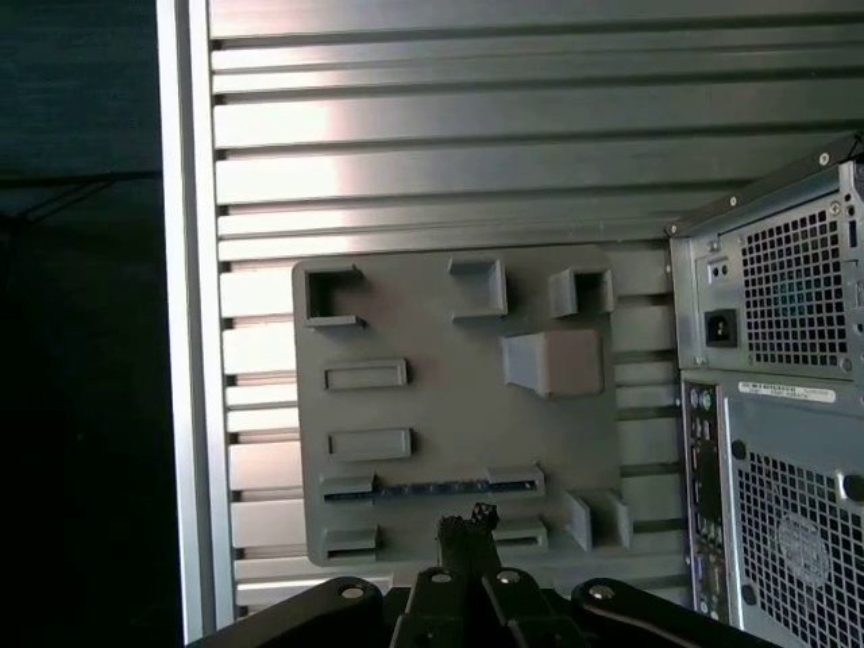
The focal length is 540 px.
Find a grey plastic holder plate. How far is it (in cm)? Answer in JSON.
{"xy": [419, 432], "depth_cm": 36.4}
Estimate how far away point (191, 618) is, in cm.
36.5
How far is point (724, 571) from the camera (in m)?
0.32
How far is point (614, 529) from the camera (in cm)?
34.2
